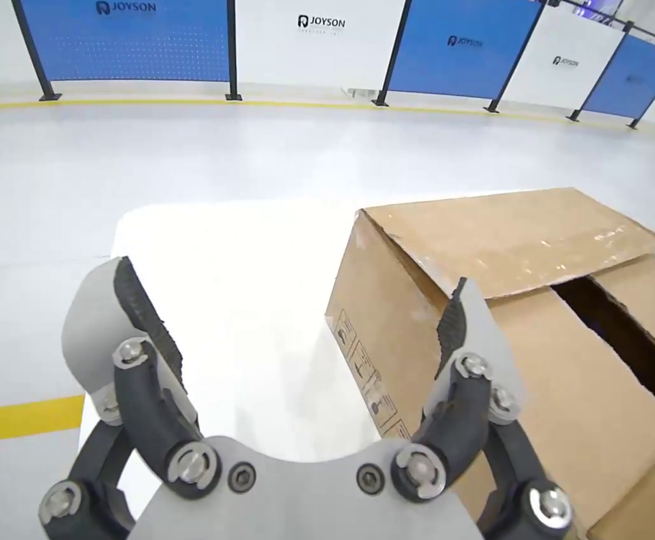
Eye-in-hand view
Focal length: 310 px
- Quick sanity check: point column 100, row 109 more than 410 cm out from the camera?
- No
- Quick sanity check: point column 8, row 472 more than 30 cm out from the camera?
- Yes
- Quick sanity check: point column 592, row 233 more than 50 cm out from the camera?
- No
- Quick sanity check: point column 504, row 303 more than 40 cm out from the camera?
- No
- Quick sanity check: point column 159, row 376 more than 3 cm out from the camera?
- Yes
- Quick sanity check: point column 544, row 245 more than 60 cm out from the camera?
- No
